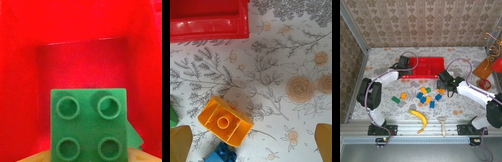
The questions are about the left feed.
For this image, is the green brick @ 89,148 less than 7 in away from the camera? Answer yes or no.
Yes.
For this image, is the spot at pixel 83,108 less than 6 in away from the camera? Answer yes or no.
Yes.
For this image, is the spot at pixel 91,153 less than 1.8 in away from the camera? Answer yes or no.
No.
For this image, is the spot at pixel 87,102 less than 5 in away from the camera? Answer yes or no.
Yes.
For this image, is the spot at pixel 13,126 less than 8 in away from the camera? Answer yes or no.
Yes.
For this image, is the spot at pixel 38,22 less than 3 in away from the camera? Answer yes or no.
No.
